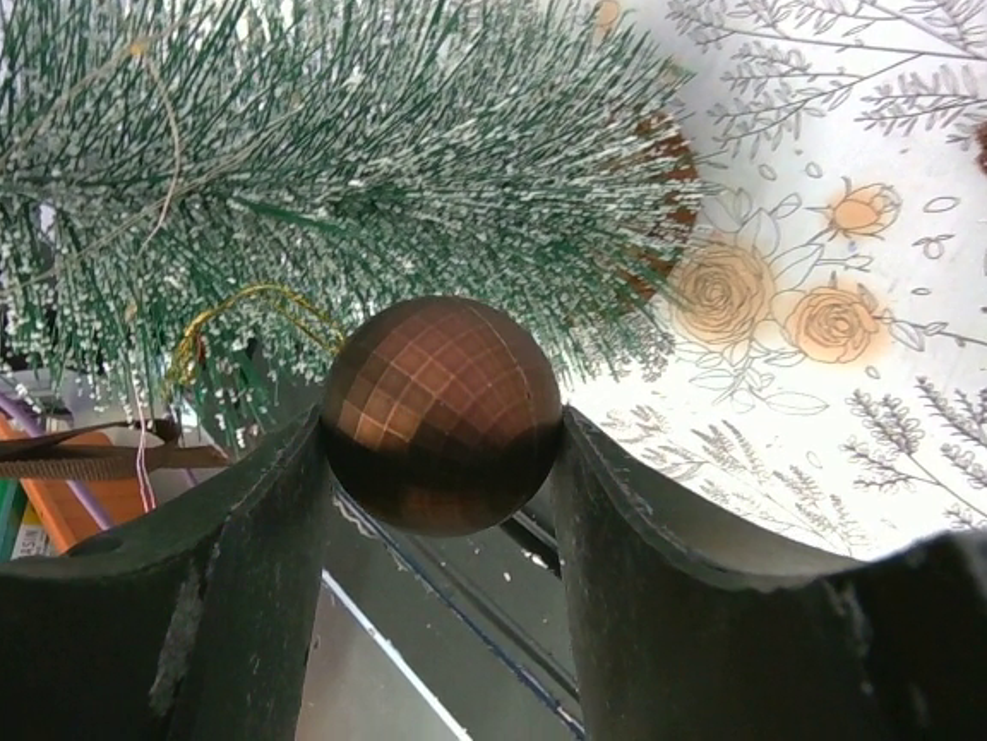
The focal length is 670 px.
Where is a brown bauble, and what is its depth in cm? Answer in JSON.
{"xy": [439, 414], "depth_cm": 11.7}
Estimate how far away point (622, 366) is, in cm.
28.8
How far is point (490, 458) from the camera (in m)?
0.119
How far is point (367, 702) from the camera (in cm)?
42.3
